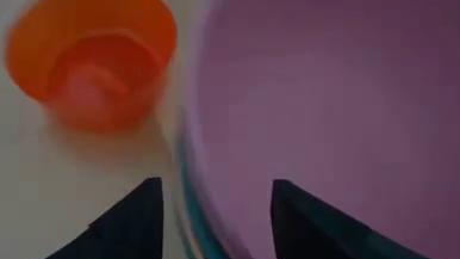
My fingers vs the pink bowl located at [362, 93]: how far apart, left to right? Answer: 2.8 inches right
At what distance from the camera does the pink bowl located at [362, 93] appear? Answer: 6.7 inches
